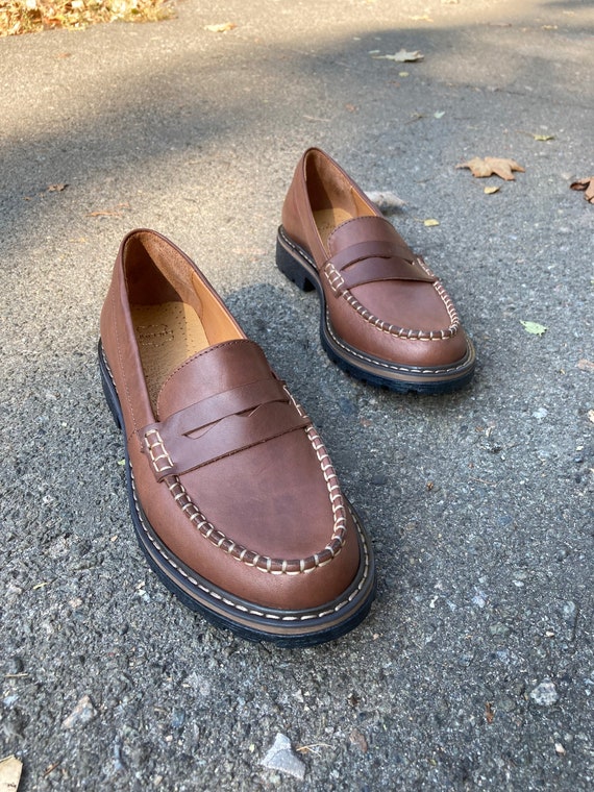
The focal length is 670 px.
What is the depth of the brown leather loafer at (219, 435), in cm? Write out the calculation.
Opposite edges: (130, 231), (321, 642)
Physical size: about 21.2 cm
Size in the image = sqrt((321 - 130)^2 + (642 - 231)^2) = 453 px
Depth = focal length * physical size / size in the image = 670 * 21.2 / 453 = 31.4 cm
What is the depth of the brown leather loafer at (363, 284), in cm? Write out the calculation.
Opposite edges: (291, 179), (465, 383)
Physical size: about 18.3 cm
Size in the image = sqrt((465 - 291)^2 + (383 - 179)^2) = 268 px
Depth = focal length * physical size / size in the image = 670 * 18.3 / 268 = 45.8 cm
